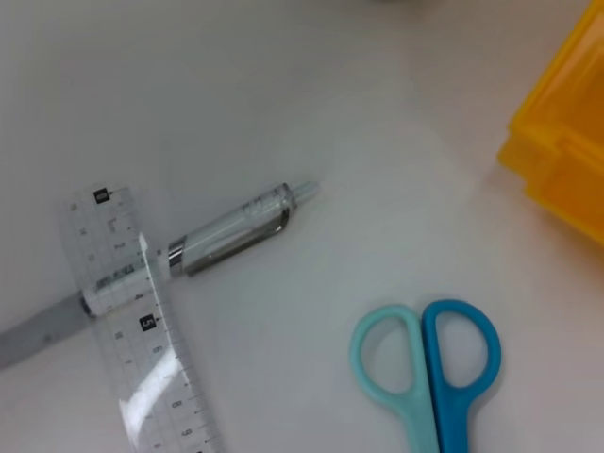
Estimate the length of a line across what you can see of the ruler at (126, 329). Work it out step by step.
Actual size ≈ 2.9 cm
Endpoints: (97, 340), (174, 313)
Apparent size = √((174 − 97)² + (340 − 313)²) = 82 px
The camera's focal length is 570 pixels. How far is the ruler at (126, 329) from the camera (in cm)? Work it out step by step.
Distance = focal length × actual size ÷ apparent size = 570 × 2.9 ÷ 82 = 20.2 cm
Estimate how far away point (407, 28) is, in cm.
24.5
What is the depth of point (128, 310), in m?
0.210
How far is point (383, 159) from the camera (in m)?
0.227
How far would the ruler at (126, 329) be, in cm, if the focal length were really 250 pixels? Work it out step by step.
Distance = focal length × actual size ÷ apparent size = 250 × 2.9 ÷ 82 = 8.8 cm
